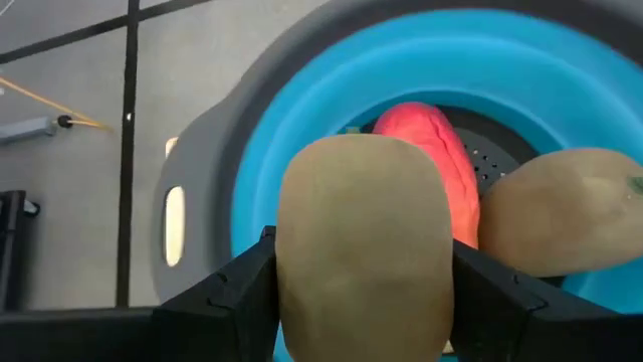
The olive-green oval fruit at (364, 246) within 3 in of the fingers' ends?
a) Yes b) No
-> a
